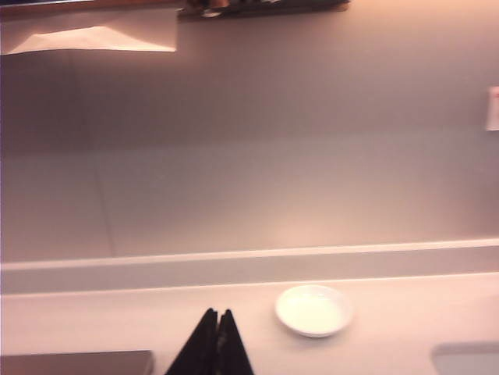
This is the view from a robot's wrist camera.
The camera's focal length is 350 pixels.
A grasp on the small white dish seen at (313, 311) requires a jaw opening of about 10.4 centimetres.
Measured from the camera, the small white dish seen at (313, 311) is 49.6 centimetres away.
